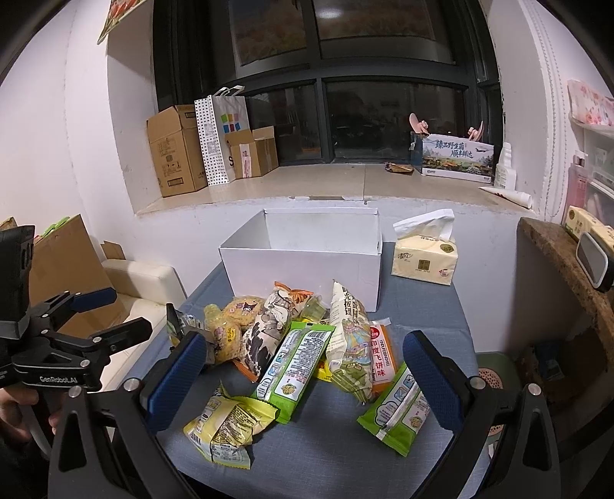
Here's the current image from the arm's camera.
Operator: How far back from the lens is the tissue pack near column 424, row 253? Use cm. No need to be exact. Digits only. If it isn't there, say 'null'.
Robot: 41
